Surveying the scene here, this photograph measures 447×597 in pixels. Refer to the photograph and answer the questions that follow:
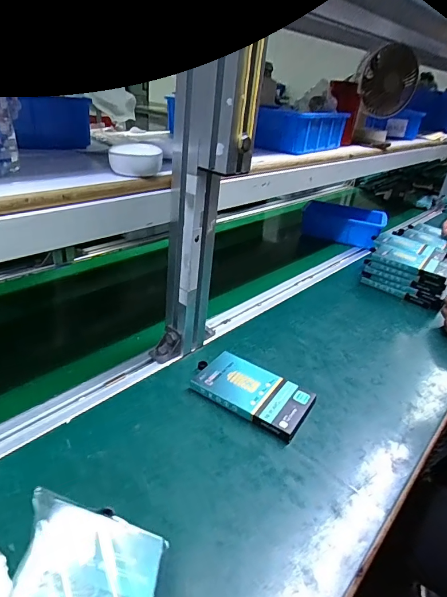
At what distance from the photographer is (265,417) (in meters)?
0.45

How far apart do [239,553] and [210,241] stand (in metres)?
0.32

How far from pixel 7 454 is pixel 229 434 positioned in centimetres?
22.0

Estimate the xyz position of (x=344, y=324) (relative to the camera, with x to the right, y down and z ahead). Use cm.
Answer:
(20.2, 4.4, 66.6)

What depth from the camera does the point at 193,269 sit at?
1.591 ft

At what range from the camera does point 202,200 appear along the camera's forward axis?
448 mm

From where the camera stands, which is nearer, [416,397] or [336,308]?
[416,397]

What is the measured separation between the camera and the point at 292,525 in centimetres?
35.7

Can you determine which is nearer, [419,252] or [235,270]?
[419,252]

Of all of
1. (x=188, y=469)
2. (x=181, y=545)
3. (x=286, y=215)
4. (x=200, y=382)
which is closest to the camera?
(x=181, y=545)

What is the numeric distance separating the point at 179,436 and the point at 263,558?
0.473 feet

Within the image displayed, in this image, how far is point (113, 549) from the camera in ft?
0.82

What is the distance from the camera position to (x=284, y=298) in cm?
73.3

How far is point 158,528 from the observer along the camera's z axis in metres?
0.34

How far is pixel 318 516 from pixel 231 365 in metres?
0.20

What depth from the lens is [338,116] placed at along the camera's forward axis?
2.376 feet

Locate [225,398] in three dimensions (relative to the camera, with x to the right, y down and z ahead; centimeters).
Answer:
(0.2, 11.7, 47.1)

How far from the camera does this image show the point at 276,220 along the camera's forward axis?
4.303 feet

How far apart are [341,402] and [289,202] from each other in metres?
0.84

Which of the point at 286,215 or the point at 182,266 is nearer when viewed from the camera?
the point at 182,266

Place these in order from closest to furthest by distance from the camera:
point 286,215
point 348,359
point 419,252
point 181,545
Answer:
point 181,545
point 348,359
point 419,252
point 286,215

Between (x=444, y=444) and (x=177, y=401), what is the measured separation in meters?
0.58

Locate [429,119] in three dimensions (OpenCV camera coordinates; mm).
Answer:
(714, -619, 1382)
